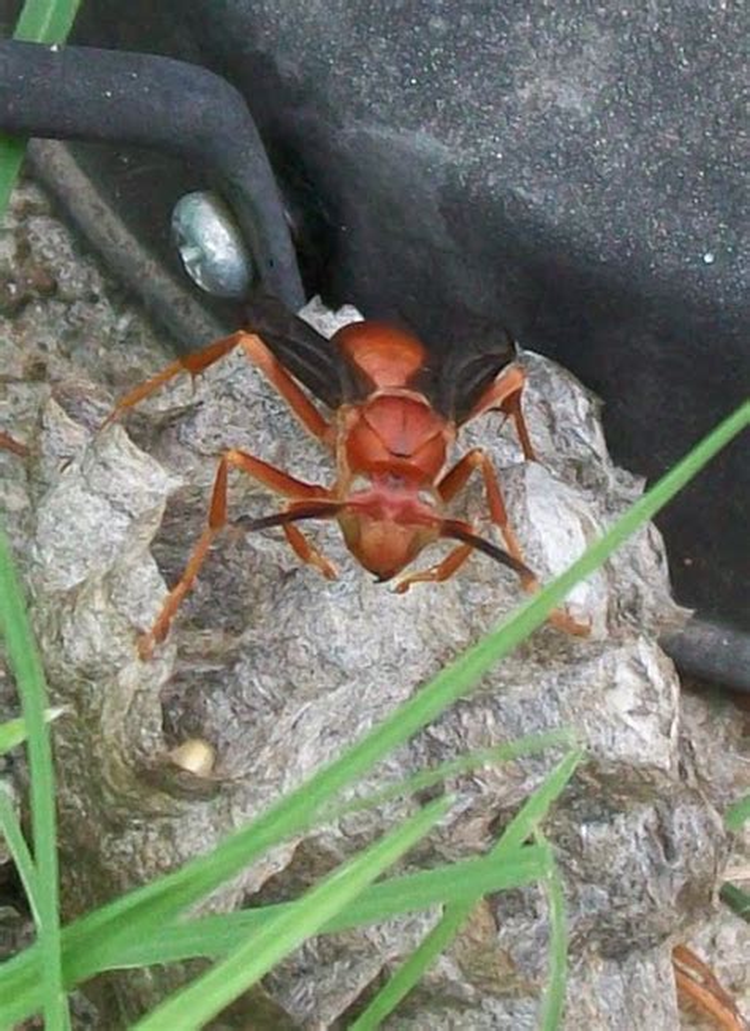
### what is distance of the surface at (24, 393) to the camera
The depth is 16.2 cm.

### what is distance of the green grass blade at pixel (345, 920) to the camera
The depth is 11.3 cm.

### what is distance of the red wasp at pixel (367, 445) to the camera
The depth is 13.8 cm.

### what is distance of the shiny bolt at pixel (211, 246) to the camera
The depth is 14.7 cm.

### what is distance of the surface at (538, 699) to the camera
The depth is 13.2 cm.

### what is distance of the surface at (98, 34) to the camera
The depth is 15.4 cm.

